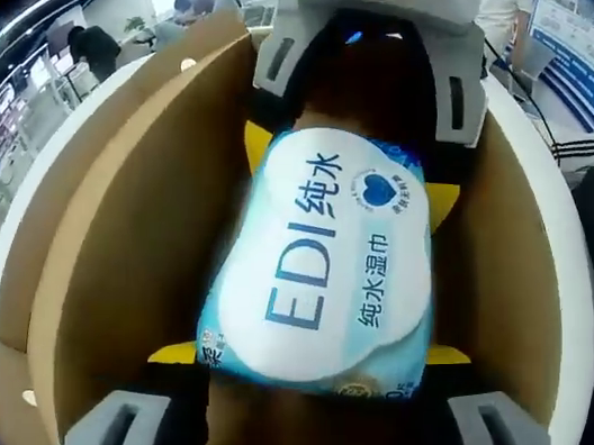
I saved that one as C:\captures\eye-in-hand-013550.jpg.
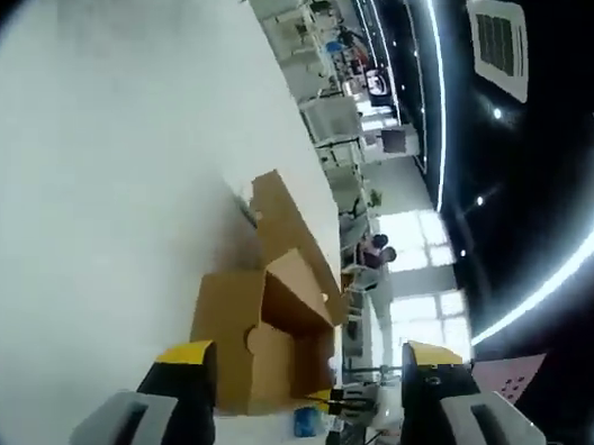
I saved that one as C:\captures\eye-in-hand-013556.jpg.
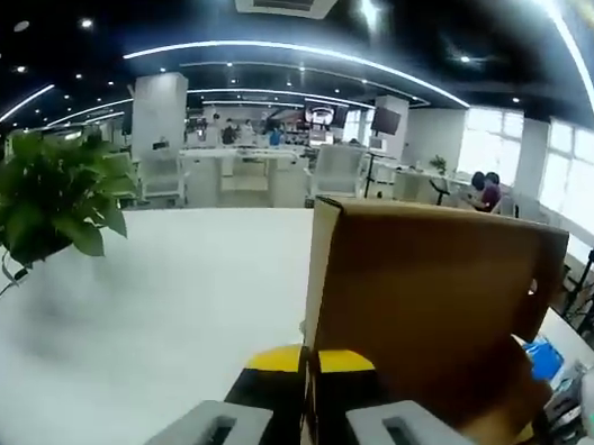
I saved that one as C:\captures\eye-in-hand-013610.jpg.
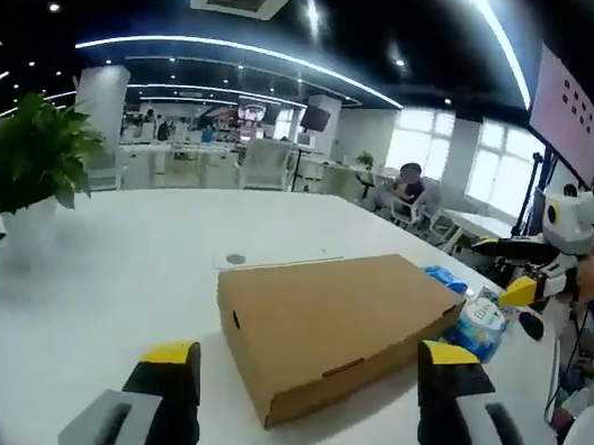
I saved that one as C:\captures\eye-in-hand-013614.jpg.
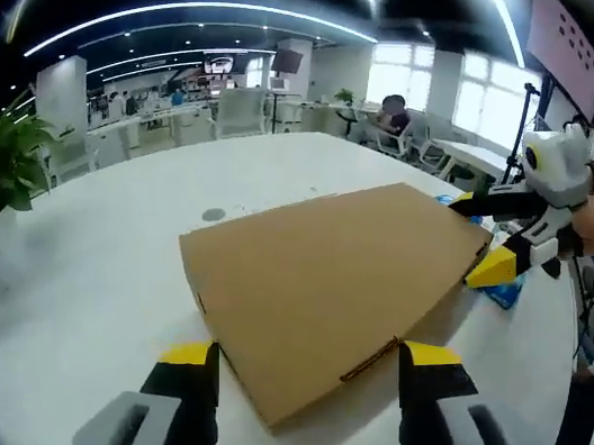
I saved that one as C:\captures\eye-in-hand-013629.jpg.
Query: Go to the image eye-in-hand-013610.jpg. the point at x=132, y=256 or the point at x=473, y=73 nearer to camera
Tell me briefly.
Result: The closer one is the point at x=132, y=256.
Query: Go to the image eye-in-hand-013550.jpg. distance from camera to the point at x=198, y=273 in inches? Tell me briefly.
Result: Close to 4.8 inches.
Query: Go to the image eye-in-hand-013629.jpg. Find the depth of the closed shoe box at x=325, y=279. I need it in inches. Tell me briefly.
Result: Estimated at 5.7 inches.
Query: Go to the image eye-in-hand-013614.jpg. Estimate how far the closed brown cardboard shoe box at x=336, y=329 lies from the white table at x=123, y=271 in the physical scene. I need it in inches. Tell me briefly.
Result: Straight line: 14.8 inches.
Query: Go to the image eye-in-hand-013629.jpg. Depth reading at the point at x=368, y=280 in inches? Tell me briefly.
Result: Roughly 5.8 inches.
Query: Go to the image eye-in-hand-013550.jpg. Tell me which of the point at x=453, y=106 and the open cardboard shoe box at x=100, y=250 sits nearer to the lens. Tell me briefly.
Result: The open cardboard shoe box at x=100, y=250 is nearer.
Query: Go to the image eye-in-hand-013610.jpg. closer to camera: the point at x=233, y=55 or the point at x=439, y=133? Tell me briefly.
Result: The point at x=233, y=55.
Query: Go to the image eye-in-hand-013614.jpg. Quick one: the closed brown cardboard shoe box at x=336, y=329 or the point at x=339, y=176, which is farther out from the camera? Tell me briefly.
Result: The more distant is the point at x=339, y=176.
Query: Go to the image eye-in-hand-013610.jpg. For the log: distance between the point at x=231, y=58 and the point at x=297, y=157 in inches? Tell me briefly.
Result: Estimated: 118.8 inches.
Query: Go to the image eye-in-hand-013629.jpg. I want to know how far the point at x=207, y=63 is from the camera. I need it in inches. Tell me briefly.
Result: About 95.2 inches.
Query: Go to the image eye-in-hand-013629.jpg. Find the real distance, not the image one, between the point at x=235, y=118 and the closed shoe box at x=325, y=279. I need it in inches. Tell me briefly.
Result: Around 88.9 inches.
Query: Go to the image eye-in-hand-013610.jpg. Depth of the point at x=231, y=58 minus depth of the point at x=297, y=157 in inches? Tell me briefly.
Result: The gap is 39.9 inches.
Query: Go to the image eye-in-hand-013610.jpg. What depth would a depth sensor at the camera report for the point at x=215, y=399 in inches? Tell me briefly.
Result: Looks like 8.2 inches.
